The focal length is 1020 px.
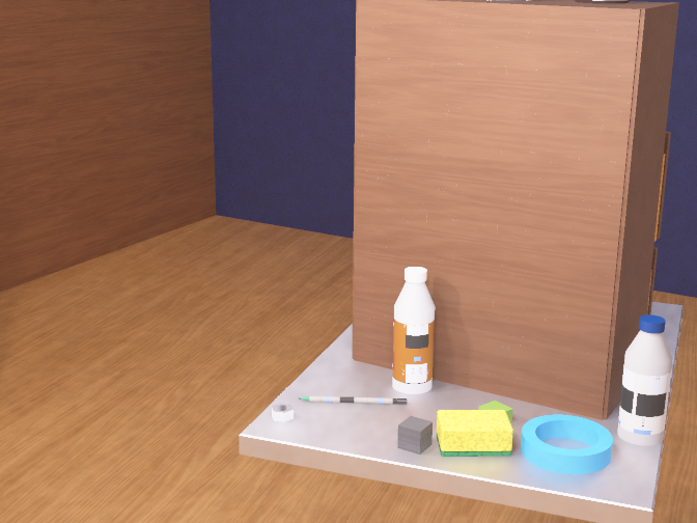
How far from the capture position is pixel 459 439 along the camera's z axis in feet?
4.00

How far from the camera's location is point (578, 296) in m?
1.30

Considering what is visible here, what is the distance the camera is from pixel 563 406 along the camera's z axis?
4.418 feet

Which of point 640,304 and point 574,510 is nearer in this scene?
point 574,510

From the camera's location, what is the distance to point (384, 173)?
1396 millimetres

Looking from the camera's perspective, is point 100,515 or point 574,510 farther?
point 100,515

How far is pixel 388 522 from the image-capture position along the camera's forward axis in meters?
2.53

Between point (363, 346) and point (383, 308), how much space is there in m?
0.07

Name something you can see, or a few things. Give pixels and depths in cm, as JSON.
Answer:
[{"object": "block", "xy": [415, 435], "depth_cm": 122.6}, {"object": "bottle", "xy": [645, 384], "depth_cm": 123.4}, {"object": "nut", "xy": [282, 412], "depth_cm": 130.5}]

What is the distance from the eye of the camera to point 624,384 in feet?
4.12

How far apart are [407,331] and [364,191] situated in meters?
0.21

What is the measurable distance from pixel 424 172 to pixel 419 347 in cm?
23.4

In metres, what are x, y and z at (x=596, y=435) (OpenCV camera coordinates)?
(0.302, 0.211, 1.238)

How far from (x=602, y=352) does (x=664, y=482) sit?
5.260 ft

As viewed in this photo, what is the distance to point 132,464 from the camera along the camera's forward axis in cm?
280.1

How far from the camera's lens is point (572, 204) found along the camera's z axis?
1.27m

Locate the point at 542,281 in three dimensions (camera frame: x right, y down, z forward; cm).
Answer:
(25.1, 2.6, 131.6)

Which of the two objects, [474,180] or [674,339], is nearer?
[474,180]
